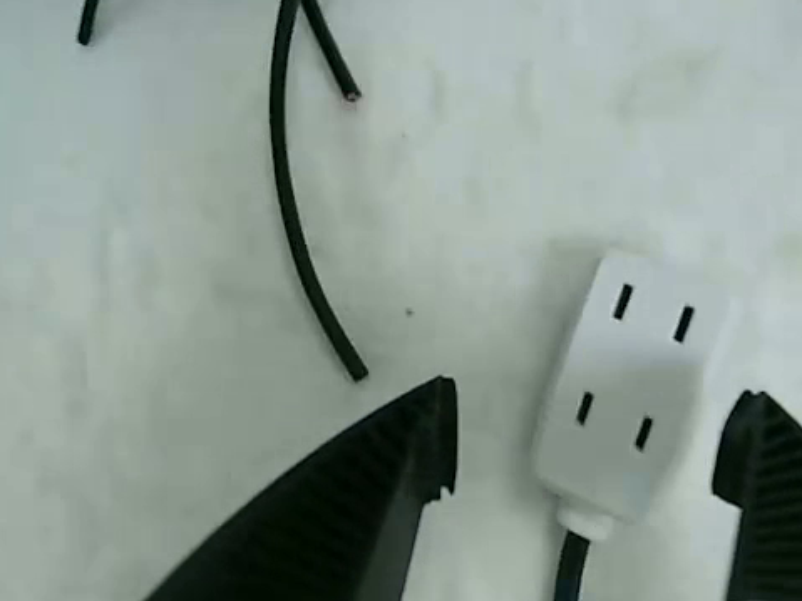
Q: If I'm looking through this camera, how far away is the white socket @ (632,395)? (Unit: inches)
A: I'd estimate 6 in.
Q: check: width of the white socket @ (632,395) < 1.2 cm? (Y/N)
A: N.
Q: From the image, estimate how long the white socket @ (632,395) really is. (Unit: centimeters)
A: Around 6 cm long.
